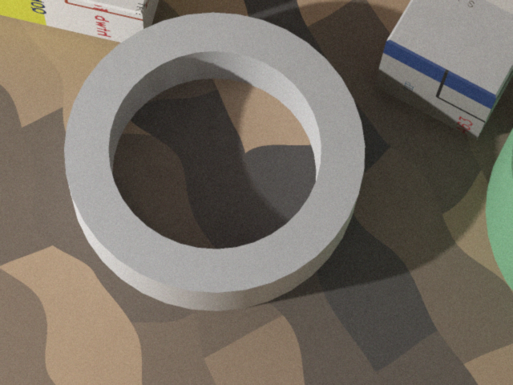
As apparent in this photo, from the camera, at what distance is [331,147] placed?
0.52 meters

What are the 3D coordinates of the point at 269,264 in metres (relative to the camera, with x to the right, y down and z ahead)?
(0.005, 0.025, 0.506)

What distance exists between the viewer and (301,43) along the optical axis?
1.758ft

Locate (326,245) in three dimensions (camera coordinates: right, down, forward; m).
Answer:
(0.025, 0.019, 0.510)

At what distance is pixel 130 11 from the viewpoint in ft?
1.75

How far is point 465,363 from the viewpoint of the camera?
522 millimetres

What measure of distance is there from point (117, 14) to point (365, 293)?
0.448ft

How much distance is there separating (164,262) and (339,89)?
0.09 meters

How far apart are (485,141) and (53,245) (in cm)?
16.6

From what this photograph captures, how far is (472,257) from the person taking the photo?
0.54 m

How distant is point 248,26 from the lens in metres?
0.54

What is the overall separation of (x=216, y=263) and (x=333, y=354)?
0.181 feet

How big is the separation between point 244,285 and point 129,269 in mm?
41

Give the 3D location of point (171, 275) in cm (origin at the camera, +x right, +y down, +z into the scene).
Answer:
(-2.9, 2.9, 50.4)

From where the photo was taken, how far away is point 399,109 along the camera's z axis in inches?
21.83

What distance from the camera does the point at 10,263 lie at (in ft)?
1.73

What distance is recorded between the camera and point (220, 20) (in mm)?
538

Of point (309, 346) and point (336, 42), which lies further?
point (336, 42)

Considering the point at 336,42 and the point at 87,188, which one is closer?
the point at 87,188

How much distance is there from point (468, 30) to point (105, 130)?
0.14 metres
